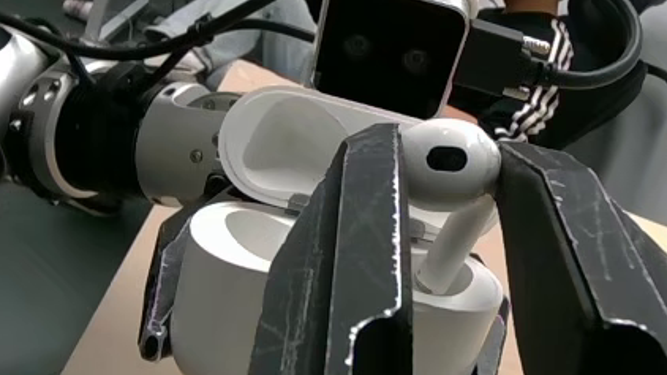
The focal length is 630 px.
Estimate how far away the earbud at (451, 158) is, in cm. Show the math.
Actual span ≈ 1.4 cm
Edges: (447, 119), (458, 206)
Span in the image = √((458 - 447)² + (206 - 119)²) = 88 px
Depth = focal length · actual span / span in the image = 630 · 1.4 / 88 = 10.0 cm
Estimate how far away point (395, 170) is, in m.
0.080
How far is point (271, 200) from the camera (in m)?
0.160
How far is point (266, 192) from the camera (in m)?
0.161
